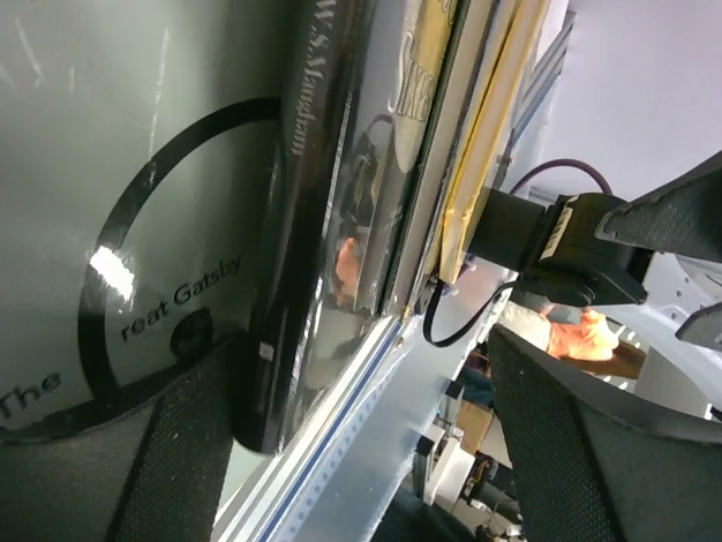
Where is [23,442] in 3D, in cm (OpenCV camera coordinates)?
(-4.0, 2.0, 5.4)

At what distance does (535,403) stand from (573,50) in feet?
1.924

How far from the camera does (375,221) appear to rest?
145mm

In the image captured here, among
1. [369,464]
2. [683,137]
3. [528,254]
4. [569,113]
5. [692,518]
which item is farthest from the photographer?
[569,113]

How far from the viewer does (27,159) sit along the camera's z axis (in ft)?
0.239

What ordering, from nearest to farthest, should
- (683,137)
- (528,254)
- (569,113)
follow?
(528,254)
(683,137)
(569,113)

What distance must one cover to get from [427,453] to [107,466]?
73.5 cm

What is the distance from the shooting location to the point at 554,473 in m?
0.091

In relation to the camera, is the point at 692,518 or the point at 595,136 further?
the point at 595,136

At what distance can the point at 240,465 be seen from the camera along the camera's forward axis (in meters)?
0.231

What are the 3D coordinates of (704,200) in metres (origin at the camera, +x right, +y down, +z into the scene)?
(0.159, -0.033, 0.204)

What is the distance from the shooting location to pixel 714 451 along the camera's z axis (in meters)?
0.048

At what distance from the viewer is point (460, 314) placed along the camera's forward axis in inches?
23.39

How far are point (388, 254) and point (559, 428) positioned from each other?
10.0cm

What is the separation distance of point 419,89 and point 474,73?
0.050 metres

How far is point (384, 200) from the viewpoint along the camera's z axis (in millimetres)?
145

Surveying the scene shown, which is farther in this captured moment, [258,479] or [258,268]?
[258,479]

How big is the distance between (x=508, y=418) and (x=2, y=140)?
0.123m

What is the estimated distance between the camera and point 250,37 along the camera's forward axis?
0.337 ft

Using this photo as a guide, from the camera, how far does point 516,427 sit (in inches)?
4.52

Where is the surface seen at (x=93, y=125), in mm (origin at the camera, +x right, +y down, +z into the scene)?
(-47, -26, 80)

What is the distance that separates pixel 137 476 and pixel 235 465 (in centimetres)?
16.4

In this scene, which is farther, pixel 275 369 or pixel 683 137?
pixel 683 137
